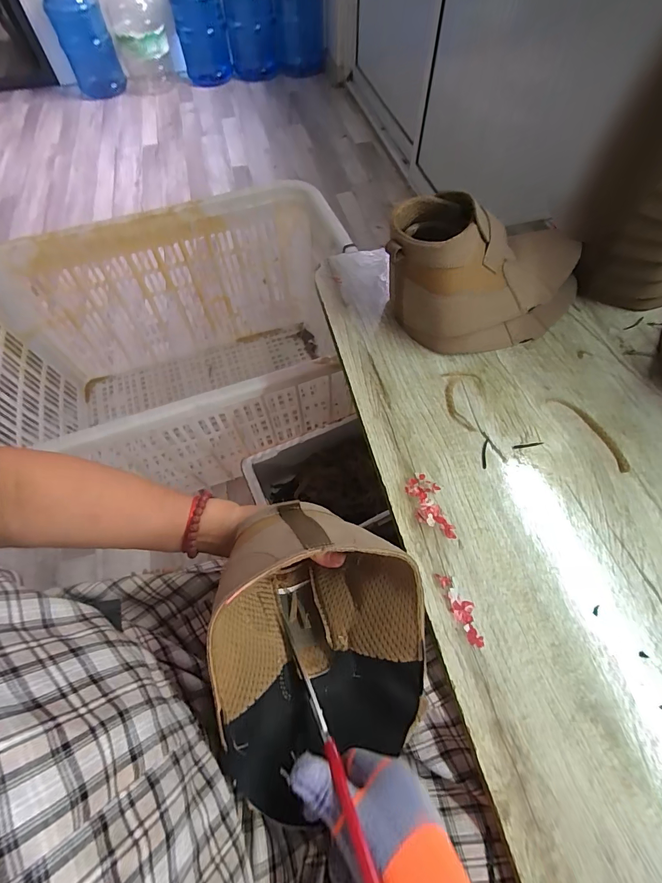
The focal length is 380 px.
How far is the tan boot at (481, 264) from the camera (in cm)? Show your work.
Edges: (386, 251), (580, 251)
Actual size ≈ 23.3 cm
Apparent size = 580 - 386 = 194 px
Depth = focal length × actual size / apparent size = 380 × 23.3 / 194 = 45.6 cm
